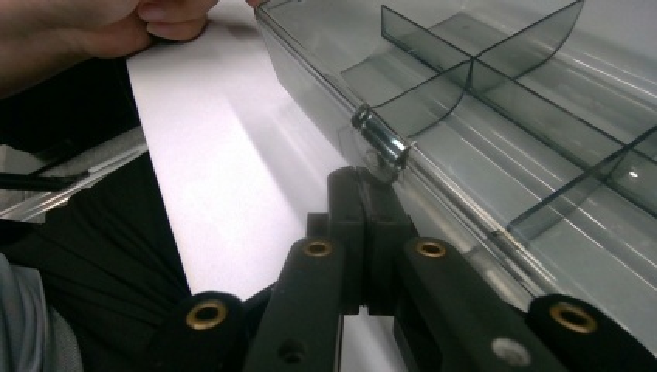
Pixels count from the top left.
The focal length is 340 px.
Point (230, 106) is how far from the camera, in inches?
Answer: That's 7.1 inches.
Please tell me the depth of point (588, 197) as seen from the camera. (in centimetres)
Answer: Close to 11.3 centimetres.
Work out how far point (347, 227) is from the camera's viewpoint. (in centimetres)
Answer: About 7.8 centimetres.
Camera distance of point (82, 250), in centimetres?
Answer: Roughly 27.4 centimetres from the viewpoint.
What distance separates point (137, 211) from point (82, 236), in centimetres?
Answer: They're about 4.8 centimetres apart.
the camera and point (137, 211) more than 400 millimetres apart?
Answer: no
